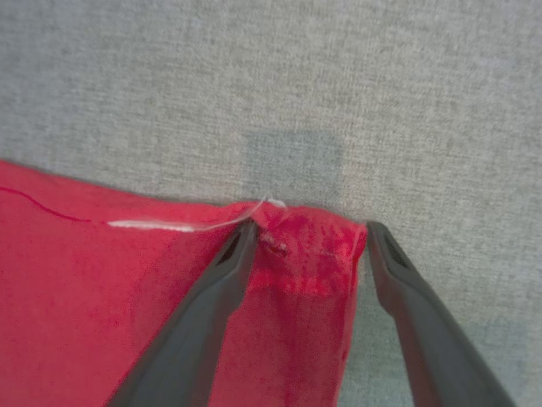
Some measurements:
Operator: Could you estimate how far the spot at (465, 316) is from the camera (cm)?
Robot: about 9.6 cm
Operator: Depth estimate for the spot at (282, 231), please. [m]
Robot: about 0.095 m
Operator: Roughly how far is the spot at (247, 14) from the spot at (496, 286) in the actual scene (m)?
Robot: about 0.133 m
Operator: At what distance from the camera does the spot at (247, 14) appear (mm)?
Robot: about 94 mm
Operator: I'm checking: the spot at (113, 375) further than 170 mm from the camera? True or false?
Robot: false
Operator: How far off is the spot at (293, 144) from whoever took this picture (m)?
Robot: about 0.096 m
